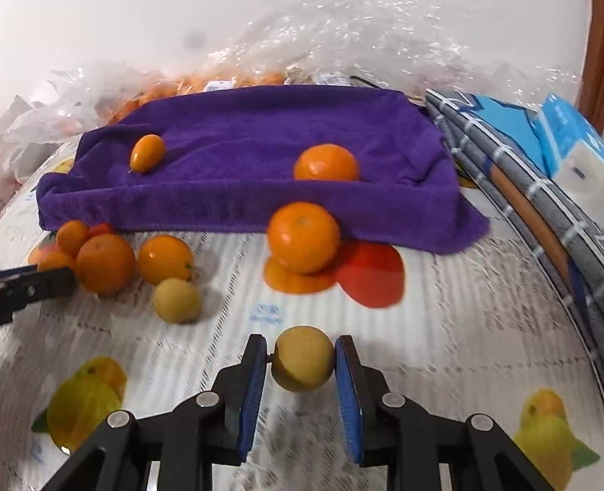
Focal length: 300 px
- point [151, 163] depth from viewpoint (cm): 24.9
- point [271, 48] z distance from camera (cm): 37.0
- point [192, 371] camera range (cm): 13.0
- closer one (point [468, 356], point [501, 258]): point [468, 356]
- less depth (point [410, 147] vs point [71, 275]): point [71, 275]
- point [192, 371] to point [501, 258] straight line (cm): 20.5
